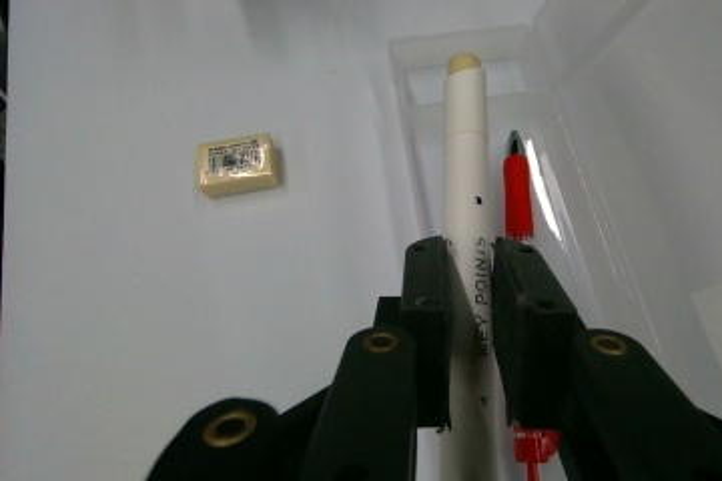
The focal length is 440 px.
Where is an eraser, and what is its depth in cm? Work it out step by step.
Pixel: (237, 169)
Opposite edges: (197, 172), (274, 159)
Span in the image = √((274 − 197)² + (172 − 159)²) = 78 px
Physical span ≈ 3.3 cm
Depth = focal length × physical span ÷ span in the image = 440 × 3.3 ÷ 78 = 18.6 cm
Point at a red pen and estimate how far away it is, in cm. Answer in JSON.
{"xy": [536, 441], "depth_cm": 15.0}
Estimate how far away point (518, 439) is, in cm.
15.3
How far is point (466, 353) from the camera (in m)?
0.086
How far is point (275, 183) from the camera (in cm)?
19.8
